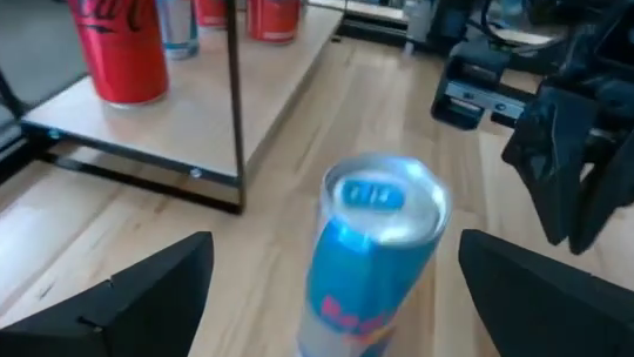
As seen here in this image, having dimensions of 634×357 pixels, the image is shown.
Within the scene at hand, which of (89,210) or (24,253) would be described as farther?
(89,210)

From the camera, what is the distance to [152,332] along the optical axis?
71mm

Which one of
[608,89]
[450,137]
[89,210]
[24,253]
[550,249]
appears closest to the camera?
[608,89]

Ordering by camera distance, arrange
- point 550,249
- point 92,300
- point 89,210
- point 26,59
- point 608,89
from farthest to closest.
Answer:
point 26,59 > point 550,249 > point 89,210 > point 608,89 > point 92,300

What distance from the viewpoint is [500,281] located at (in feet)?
0.292

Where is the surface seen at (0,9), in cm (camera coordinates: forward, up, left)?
(259.2, 118.6, 222.7)

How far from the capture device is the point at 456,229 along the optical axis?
33.0cm

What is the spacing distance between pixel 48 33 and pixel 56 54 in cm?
33.7

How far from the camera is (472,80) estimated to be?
0.244 meters

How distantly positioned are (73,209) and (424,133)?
357 millimetres

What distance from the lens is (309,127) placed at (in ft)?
1.390

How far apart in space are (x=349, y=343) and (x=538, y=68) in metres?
0.574

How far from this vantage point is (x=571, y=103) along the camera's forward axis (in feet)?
0.668

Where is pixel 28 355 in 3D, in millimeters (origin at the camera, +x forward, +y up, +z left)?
(43, -21, 34)

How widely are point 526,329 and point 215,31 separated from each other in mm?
487

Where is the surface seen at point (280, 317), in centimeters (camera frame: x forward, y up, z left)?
(25.3, -9.3, 2.5)

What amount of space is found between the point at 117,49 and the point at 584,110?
320mm

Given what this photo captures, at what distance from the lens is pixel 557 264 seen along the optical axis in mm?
83

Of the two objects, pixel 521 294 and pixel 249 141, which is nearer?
pixel 521 294

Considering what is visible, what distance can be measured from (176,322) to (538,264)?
3.12 inches

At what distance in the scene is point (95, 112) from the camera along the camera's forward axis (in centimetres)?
32.5

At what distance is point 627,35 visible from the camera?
0.201m
